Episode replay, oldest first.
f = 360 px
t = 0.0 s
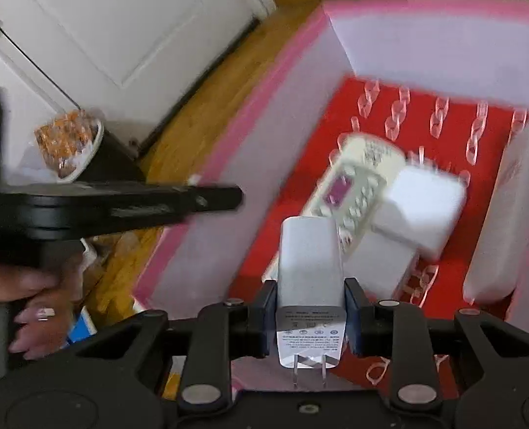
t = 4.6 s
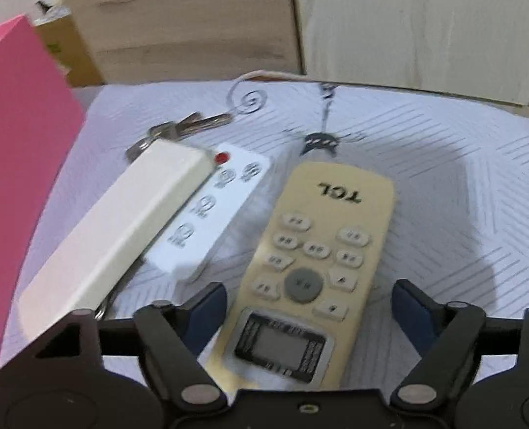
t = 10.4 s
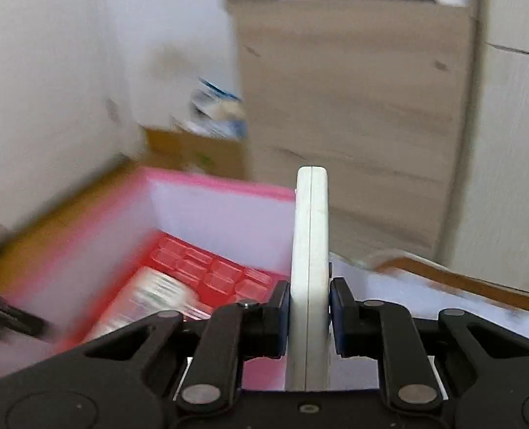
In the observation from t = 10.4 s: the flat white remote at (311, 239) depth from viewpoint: 14.8 cm
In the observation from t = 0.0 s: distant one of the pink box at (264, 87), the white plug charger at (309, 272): the pink box
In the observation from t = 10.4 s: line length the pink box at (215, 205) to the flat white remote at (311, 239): 25.2 cm
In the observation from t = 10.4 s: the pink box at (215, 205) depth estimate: 38.8 cm
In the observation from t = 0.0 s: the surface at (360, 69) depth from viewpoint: 33.1 cm
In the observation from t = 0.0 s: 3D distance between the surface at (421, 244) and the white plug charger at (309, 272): 13.3 cm
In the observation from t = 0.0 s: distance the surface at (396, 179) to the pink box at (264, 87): 12.4 cm
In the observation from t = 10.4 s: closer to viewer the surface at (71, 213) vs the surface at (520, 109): the surface at (520, 109)
